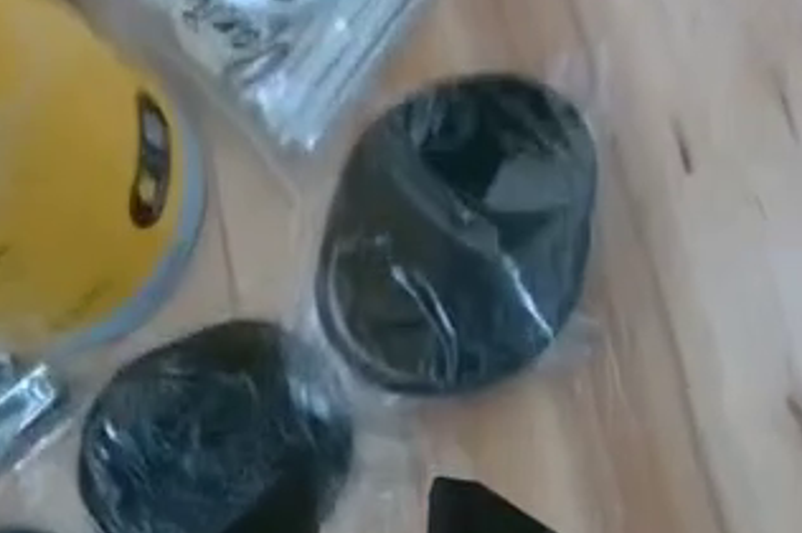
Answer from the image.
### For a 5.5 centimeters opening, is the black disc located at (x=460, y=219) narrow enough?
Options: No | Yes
No

